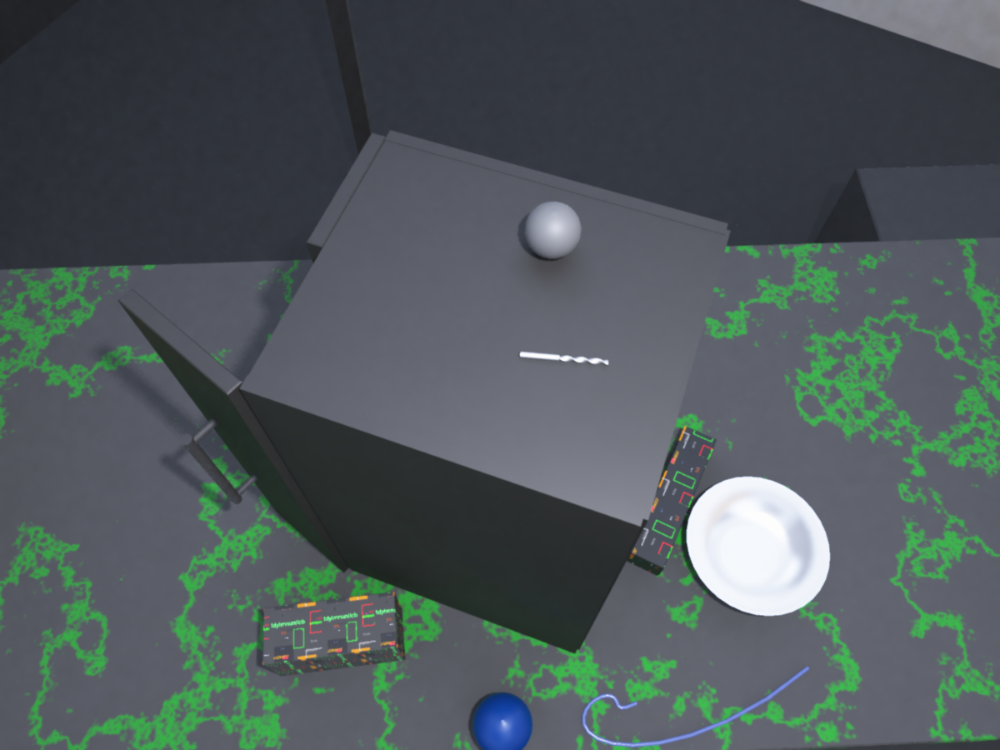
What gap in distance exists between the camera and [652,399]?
56.4 cm

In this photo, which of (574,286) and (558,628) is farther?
(558,628)

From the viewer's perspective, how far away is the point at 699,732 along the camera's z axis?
912 mm

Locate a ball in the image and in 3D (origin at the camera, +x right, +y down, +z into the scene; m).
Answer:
(502, 722), at (0.003, 0.373, 0.858)

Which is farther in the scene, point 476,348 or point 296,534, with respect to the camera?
point 296,534

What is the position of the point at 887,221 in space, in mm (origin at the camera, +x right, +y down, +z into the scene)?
(880, -350, 1819)

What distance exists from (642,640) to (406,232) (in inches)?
23.51

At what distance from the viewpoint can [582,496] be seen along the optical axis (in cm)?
52.9

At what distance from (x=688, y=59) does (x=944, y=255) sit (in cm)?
180.8

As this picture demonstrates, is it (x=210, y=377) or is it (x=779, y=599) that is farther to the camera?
(x=779, y=599)

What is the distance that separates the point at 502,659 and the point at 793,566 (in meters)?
0.379

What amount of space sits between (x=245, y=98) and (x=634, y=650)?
2378mm

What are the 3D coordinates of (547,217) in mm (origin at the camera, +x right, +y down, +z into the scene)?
(35, -116, 588)

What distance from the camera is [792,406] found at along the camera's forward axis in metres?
1.113

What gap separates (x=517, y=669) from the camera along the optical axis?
0.947 m

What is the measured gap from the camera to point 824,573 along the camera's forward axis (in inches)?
37.76

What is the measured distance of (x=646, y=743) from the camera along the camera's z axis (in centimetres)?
90.6

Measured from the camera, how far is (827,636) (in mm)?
967
